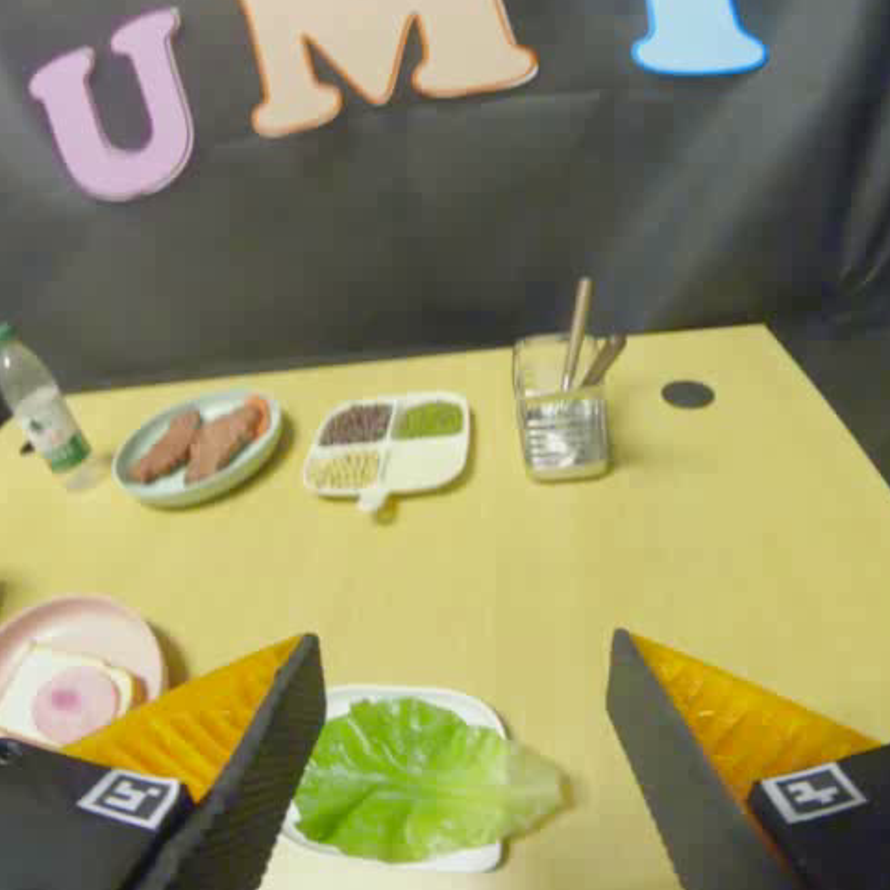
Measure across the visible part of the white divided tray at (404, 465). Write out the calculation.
Physical size ≈ 16.5 cm
Edge pixels: (304, 461), (469, 444)
Size in the image = √((469 - 304)² + (461 - 444)²) = 166 px
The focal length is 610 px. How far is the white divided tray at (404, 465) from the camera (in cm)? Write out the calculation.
Distance = focal length × physical size / size in the image = 610 × 16.5 / 166 = 60.6 cm
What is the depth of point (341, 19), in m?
0.579
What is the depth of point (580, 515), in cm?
48.8
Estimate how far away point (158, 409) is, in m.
0.765
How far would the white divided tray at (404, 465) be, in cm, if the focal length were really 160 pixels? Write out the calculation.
Distance = focal length × physical size / size in the image = 160 × 16.5 / 166 = 15.9 cm
